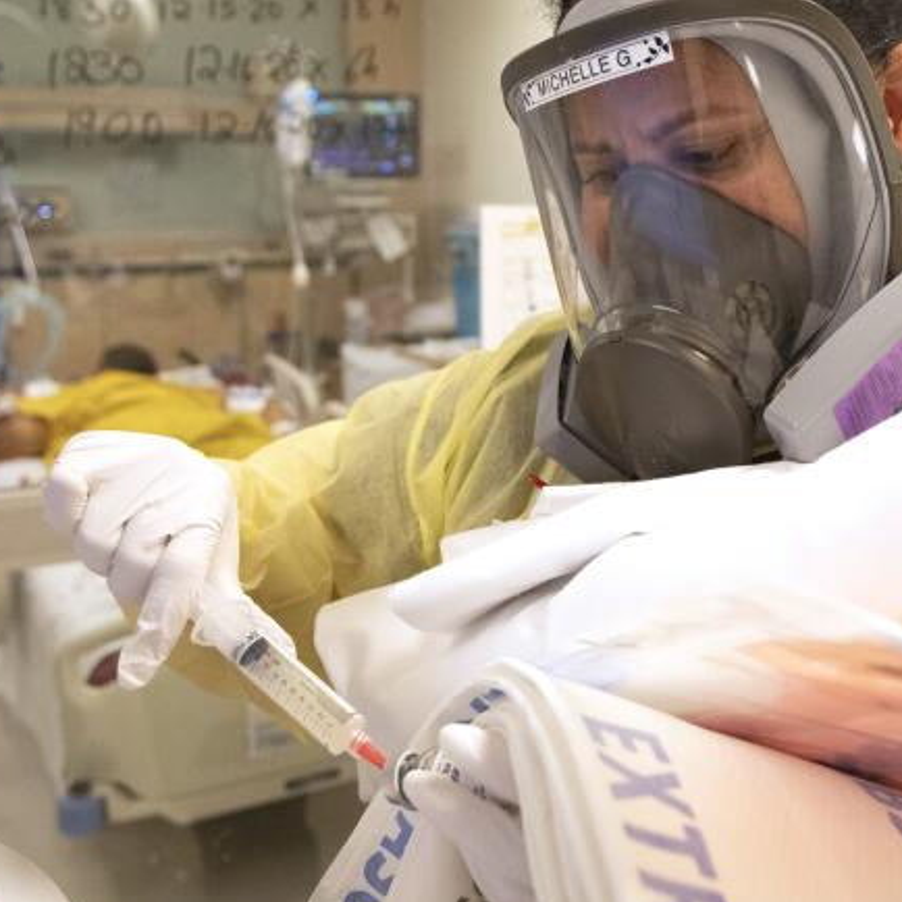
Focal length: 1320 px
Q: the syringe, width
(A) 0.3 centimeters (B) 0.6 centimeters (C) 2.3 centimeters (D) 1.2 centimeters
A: C
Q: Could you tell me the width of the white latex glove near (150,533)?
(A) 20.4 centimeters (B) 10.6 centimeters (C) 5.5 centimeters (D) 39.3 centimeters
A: B
